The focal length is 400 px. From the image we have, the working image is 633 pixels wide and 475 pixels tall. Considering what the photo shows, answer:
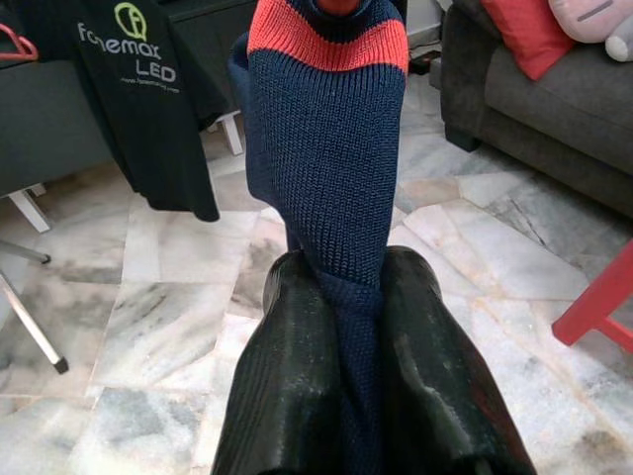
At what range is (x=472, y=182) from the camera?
1.222 meters

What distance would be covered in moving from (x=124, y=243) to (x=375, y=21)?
47.62 inches

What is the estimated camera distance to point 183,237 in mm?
1141

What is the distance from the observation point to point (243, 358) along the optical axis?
64 mm

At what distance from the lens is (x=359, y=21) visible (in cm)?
7.7

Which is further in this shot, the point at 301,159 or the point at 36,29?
the point at 36,29

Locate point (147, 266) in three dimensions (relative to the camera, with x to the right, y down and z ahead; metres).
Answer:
(-0.466, 0.077, 1.079)

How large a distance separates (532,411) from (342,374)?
35.51 inches

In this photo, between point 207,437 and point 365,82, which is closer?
point 365,82

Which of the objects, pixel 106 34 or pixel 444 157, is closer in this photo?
pixel 106 34

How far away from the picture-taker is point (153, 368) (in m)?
0.885

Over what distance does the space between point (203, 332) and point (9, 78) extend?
0.725 metres

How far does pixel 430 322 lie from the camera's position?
2.46 inches

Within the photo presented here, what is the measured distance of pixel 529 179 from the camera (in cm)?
121.7

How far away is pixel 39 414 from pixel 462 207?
3.777ft

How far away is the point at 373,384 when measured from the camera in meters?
0.067

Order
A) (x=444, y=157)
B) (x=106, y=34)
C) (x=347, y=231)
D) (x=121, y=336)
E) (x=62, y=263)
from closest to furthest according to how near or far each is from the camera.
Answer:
(x=347, y=231) < (x=106, y=34) < (x=121, y=336) < (x=62, y=263) < (x=444, y=157)

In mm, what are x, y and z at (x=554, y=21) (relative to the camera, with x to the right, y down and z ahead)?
(554, -513, 932)

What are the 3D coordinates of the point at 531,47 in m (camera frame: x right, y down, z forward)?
(0.520, -0.470, 0.968)

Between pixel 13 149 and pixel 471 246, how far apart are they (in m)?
1.191

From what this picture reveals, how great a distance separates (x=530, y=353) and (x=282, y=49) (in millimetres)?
959

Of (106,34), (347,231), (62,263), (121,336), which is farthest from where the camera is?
(62,263)

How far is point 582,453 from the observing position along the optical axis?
74.4cm
